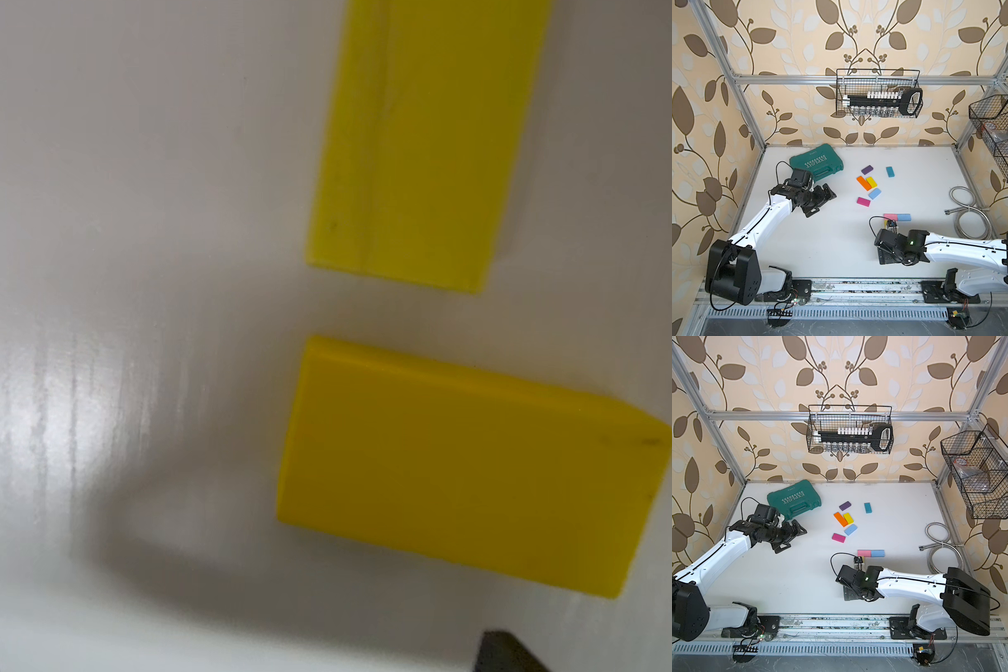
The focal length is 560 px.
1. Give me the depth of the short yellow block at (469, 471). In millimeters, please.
102 mm
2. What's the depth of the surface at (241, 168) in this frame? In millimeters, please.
100 mm
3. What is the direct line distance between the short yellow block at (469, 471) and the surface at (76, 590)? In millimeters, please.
84 mm
